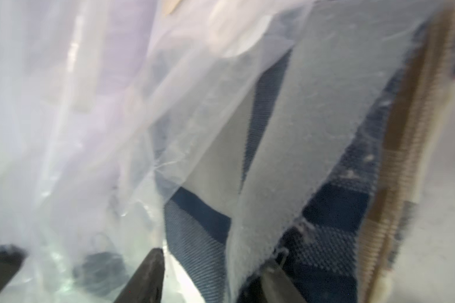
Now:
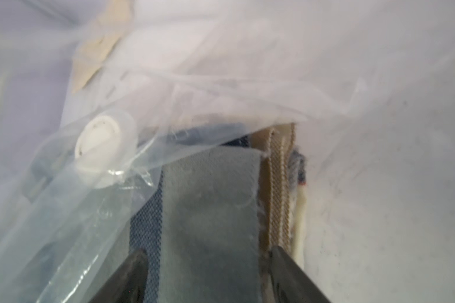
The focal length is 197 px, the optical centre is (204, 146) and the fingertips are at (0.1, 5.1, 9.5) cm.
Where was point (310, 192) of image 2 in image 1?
out of view
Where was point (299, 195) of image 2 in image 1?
[447, 91]
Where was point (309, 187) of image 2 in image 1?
out of view
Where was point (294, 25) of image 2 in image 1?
out of view
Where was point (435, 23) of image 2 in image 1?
out of view
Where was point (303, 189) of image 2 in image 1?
[454, 84]
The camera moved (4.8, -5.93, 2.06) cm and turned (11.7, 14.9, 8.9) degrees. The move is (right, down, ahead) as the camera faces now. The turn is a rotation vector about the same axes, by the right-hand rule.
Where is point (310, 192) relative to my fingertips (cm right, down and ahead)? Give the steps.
Same point in image 1: out of view, so can't triangulate
Estimated depth ~ 17.5 cm
Right of the camera ~ 9.4 cm
Down from the camera ~ 3.8 cm
Offset = (right, down, depth) - fingertips = (9.4, 3.8, 17.5) - (0.1, 5.1, 9.5) = (9.3, -1.3, 8.0) cm
Between the fingers? no
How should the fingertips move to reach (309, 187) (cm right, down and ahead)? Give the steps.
Same point in image 1: out of view, so can't triangulate
Estimated depth ~ 17.6 cm
Right of the camera ~ 9.3 cm
Down from the camera ~ 3.4 cm
Offset = (right, down, depth) - fingertips = (9.3, 3.4, 17.6) - (0.1, 5.1, 9.5) = (9.2, -1.7, 8.1) cm
Between the fingers? no
